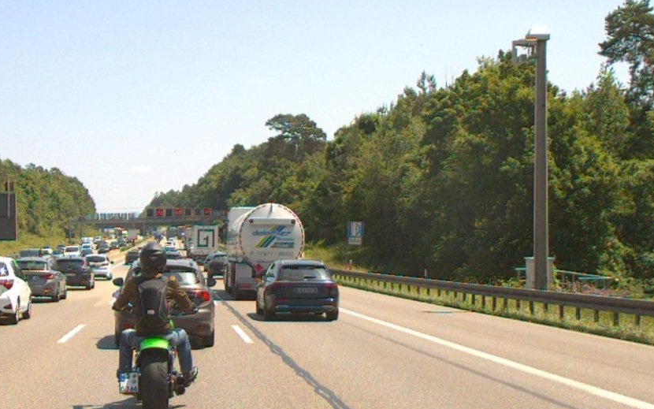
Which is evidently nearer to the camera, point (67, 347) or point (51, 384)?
point (51, 384)

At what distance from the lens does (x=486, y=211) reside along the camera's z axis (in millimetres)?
69540

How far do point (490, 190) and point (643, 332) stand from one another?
43.2m

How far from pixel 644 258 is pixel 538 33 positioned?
33.5 metres

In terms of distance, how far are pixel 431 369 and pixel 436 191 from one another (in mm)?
62551

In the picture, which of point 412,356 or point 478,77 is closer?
point 412,356

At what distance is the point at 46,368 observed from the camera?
17.3 metres

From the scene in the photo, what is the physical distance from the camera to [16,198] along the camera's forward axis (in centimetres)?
5554

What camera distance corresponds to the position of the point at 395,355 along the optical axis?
20.2 meters

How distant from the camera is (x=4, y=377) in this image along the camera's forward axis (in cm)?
1596

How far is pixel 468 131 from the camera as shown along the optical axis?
68392mm

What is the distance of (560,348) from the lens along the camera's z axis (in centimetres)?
2273

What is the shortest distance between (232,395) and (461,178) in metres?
61.5

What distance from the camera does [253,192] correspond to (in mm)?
45893

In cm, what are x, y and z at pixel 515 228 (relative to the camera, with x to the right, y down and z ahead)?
(1028, 132, 7143)

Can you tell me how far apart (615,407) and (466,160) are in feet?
187

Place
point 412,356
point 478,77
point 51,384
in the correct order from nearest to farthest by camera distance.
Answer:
point 51,384 < point 412,356 < point 478,77

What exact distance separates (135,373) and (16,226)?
149ft

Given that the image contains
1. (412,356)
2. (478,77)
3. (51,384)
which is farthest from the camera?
(478,77)

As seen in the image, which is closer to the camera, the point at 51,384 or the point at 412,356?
the point at 51,384

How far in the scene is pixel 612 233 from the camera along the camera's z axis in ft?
244

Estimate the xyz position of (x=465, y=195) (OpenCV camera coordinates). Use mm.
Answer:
(7543, -488, 71279)

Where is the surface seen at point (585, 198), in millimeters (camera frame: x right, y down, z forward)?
(13214, -284, 67429)
